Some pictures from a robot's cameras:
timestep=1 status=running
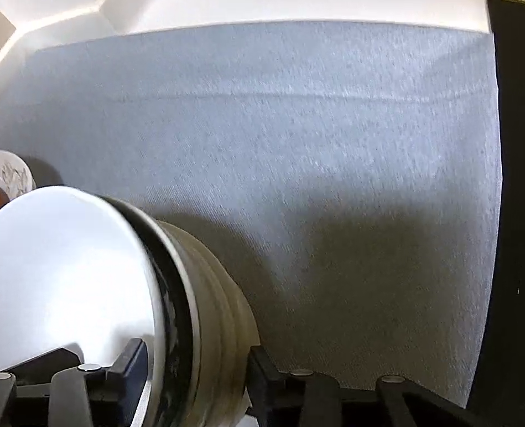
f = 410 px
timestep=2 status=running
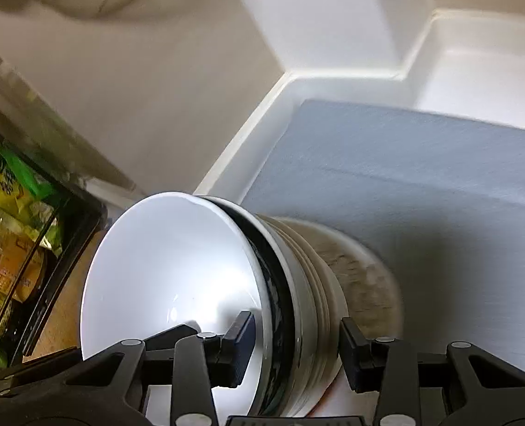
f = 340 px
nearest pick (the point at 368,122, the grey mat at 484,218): the grey mat at 484,218
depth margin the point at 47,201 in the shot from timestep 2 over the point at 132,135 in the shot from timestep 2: 18.7 centimeters
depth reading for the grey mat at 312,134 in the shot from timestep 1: 25.8 centimeters
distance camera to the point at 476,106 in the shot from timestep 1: 22.0 centimeters
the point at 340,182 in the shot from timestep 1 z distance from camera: 23.3 centimeters
